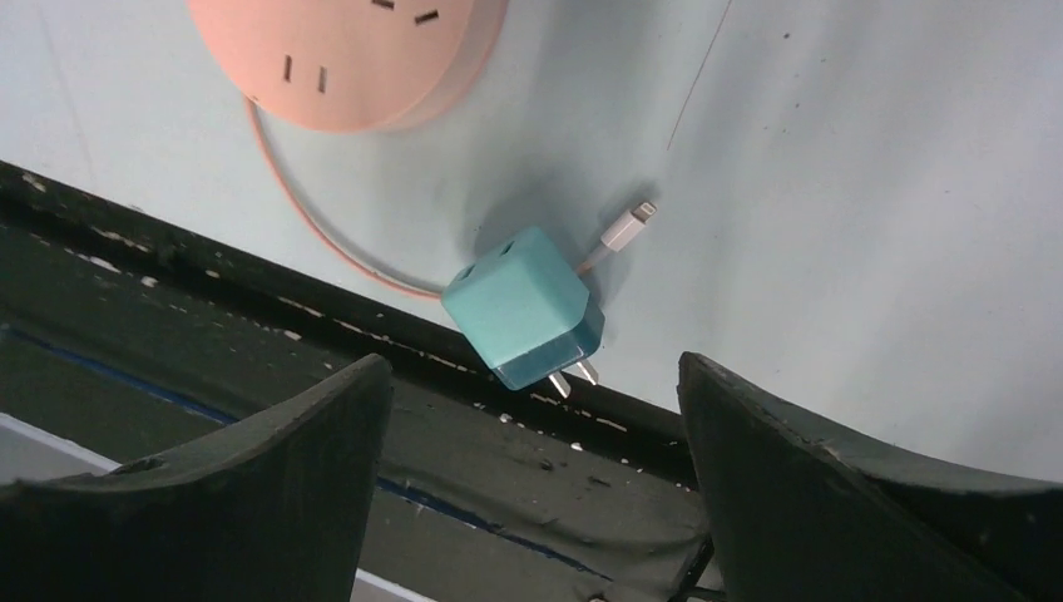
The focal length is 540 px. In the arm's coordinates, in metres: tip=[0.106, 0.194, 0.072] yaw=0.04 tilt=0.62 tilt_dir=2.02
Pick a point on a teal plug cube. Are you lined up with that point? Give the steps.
Teal plug cube: at (522, 307)
Where the gripper would land if lowered vertically: (559, 327)
Error right in the image: about -0.013 m
Error up in the image: about 0.006 m
Image right, in the arm's axes = (cos(yaw), sin(yaw)) = (cos(0.04), sin(0.04)) = (0.999, 0.040)
Image up, in the arm's axes = (-sin(yaw), cos(yaw)) = (-0.040, 0.999)
Move = error right * image right + error up * image up = -0.013 * (0.999, 0.040) + 0.006 * (-0.040, 0.999) = (-0.013, 0.005) m
New position = tip + move = (0.106, 0.194) + (-0.013, 0.005) = (0.093, 0.199) m
Distance to move = sqrt((-0.013)^2 + 0.005^2) = 0.014 m
Lined up (within 0.02 m)? 0.014 < 0.02, so yes
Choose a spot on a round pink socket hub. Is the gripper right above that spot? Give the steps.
Round pink socket hub: at (352, 65)
Where the gripper would land if lowered vertically: (559, 327)
Error right in the image: about -0.066 m
Error up in the image: about 0.081 m
Image right, in the arm's axes = (cos(yaw), sin(yaw)) = (cos(0.04), sin(0.04)) = (0.999, 0.040)
Image up, in the arm's axes = (-sin(yaw), cos(yaw)) = (-0.040, 0.999)
Move = error right * image right + error up * image up = -0.066 * (0.999, 0.040) + 0.081 * (-0.040, 0.999) = (-0.069, 0.078) m
New position = tip + move = (0.106, 0.194) + (-0.069, 0.078) = (0.037, 0.272) m
Distance to move = sqrt((-0.069)^2 + 0.078^2) = 0.104 m
Lined up (within 0.02 m)? 0.104 >= 0.02, so no
